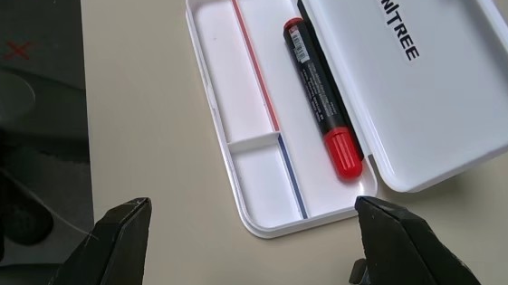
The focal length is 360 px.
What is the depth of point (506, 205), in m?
0.229
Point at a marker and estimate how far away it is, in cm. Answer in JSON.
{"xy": [337, 137], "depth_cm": 22.8}
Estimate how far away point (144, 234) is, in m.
0.113
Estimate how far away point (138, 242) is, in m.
0.106
